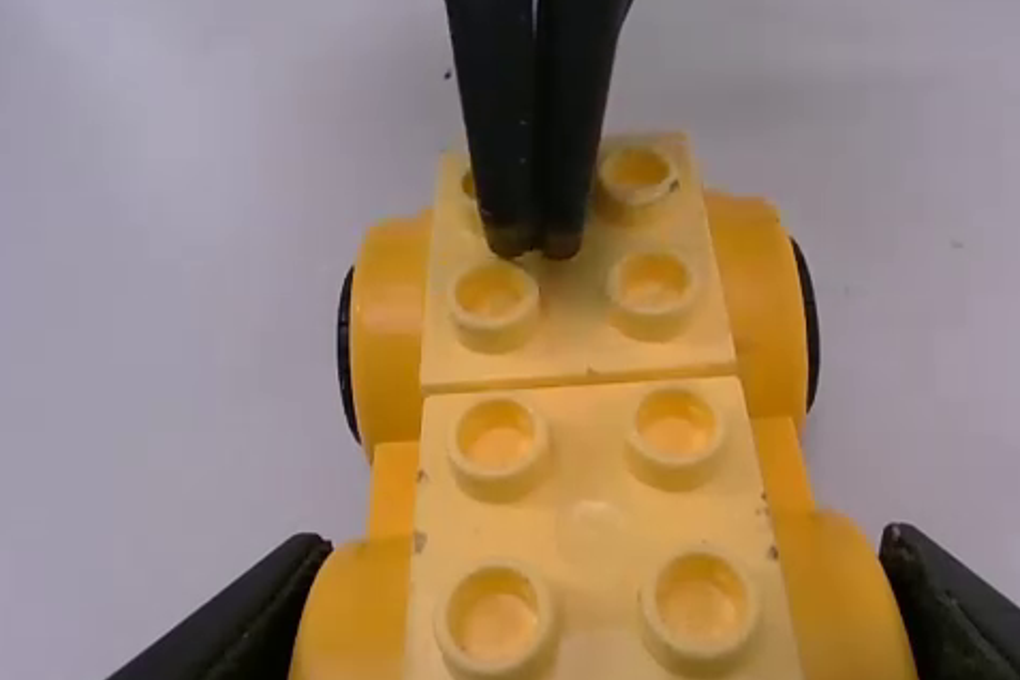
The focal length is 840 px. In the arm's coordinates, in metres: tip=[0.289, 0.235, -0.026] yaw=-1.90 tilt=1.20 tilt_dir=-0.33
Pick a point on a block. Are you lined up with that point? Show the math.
Block: at (599, 623)
Where the gripper would land if it went straight down: (601, 578)
Gap right in the image ~ 0.000 m
Gap up in the image ~ -0.014 m
Image right, in the arm's axes = (cos(yaw), sin(yaw)) = (cos(-1.90), sin(-1.90)) = (-0.323, -0.946)
Image up, in the arm's axes = (-sin(yaw), cos(yaw)) = (0.946, -0.323)
Move = gap right * image right + gap up * image up = 0.000 * (-0.323, -0.946) + (-0.014) * (0.946, -0.323) = (-0.013, 0.005) m
New position = tip + move = (0.289, 0.235) + (-0.013, 0.005) = (0.276, 0.240) m
Distance to move = sqrt((-0.013)**2 + 0.005**2) = 0.014 m
Lined up (within 0.02 m)? 0.014 < 0.02, so yes
